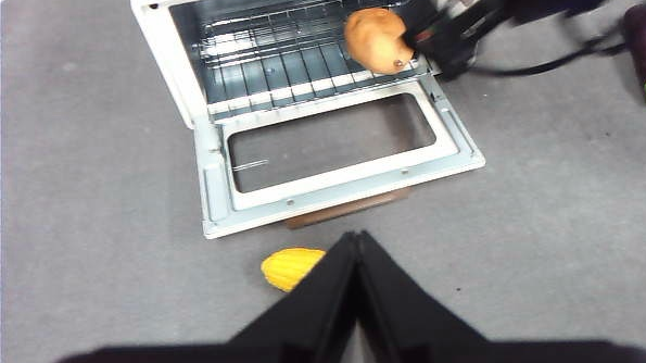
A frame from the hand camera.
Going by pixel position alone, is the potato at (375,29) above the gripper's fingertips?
Yes.

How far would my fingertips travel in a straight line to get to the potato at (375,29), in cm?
Around 39.9 cm.

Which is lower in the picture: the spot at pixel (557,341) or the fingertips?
The spot at pixel (557,341).

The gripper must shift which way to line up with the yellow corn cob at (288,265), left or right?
Left.

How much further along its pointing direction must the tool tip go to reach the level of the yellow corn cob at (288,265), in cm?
Around 28.4 cm.

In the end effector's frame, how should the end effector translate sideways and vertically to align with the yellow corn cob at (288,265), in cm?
6.3 cm left and 19.1 cm down.

